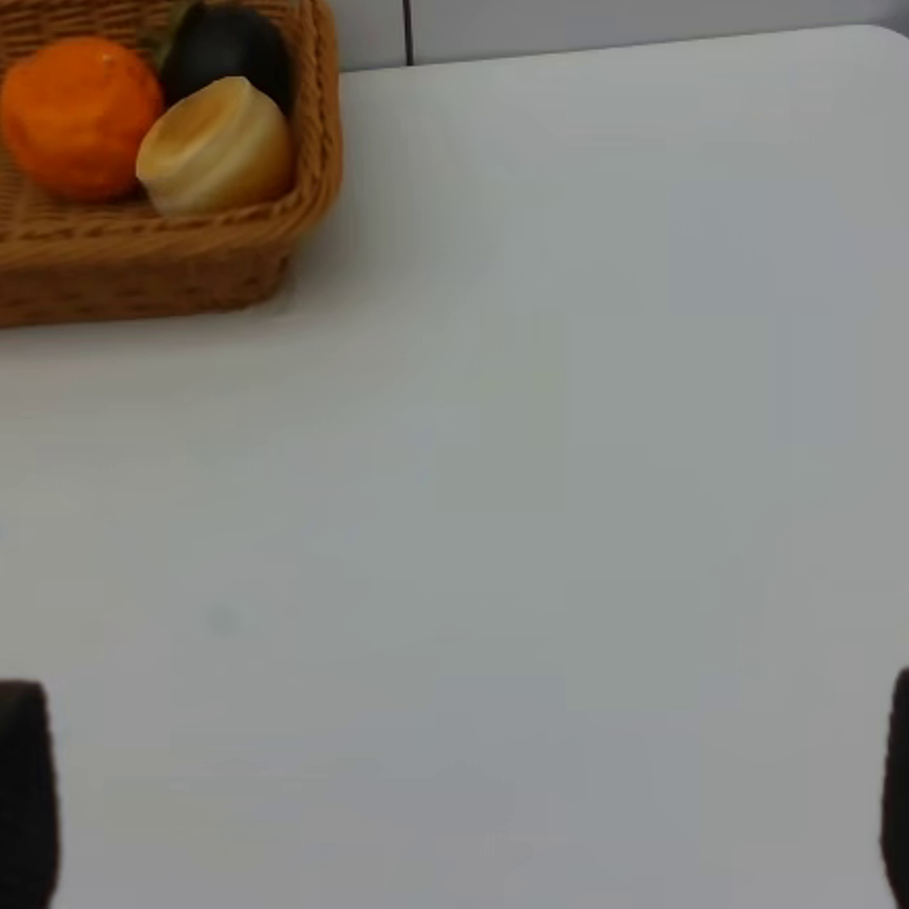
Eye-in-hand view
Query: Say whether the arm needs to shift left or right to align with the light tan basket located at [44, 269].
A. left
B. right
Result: A
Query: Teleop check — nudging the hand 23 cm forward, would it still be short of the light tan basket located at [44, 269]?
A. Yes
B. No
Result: A
